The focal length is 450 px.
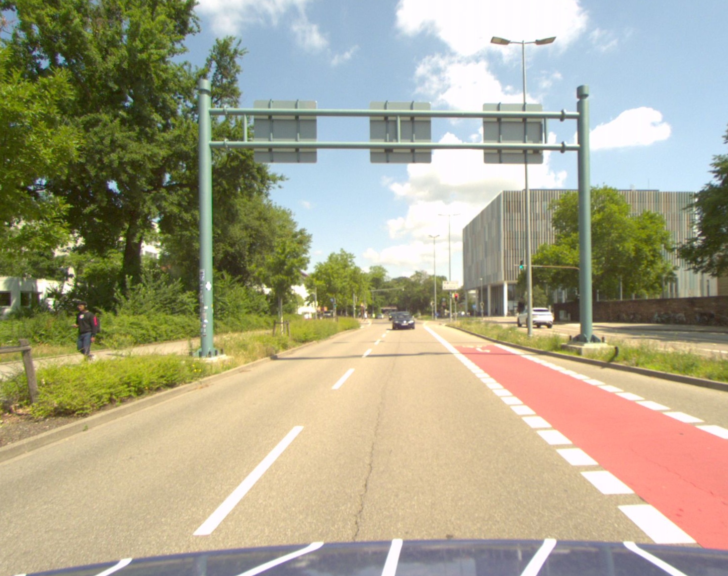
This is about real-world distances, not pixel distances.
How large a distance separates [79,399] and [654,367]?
10.8 m

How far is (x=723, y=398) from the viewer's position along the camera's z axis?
676 cm

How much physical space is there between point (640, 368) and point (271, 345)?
11.7m

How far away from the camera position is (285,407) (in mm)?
8131

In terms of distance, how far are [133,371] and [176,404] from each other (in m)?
1.08

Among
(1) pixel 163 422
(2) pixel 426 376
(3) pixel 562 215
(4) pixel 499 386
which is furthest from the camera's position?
(3) pixel 562 215

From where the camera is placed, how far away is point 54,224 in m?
6.82

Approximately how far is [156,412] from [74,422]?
1565 millimetres

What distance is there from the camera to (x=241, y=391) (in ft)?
32.4

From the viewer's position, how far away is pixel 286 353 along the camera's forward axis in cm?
1720

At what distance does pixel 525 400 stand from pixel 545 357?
19.7ft

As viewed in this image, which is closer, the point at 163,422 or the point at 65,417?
the point at 65,417

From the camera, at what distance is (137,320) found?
64.8 feet

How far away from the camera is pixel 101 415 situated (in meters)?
7.51

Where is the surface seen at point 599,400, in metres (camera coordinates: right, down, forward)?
(3.98, 1.89, 7.23)

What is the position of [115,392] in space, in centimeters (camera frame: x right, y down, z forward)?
(-413, 177, 785)

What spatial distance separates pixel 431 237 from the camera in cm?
7759

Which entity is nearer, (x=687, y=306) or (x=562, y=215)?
(x=687, y=306)

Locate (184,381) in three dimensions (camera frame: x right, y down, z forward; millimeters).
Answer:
(-3718, 1969, 9681)

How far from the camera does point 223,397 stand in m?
9.25

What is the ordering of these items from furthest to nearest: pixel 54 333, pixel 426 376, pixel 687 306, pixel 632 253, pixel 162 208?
pixel 632 253 → pixel 687 306 → pixel 162 208 → pixel 54 333 → pixel 426 376

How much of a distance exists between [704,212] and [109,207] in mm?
35801

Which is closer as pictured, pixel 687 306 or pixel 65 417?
pixel 65 417
